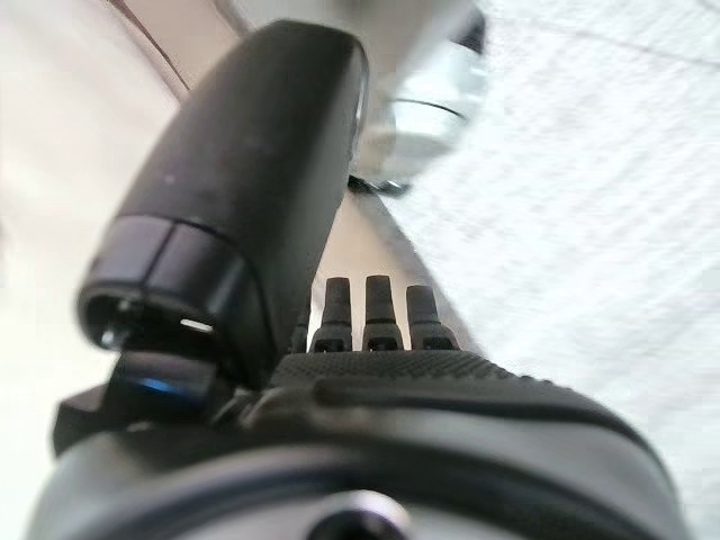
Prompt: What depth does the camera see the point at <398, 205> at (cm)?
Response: Maybe 55.0 cm.

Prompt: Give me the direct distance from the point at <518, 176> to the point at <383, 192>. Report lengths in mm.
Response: About 202 mm.

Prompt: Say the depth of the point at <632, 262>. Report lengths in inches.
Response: It's 19.9 in away.

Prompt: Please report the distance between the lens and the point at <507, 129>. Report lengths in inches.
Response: 20.0 in.

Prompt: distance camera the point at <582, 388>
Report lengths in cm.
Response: It's roughly 54.9 cm from the lens.

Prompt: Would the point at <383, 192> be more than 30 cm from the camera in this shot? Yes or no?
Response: Yes

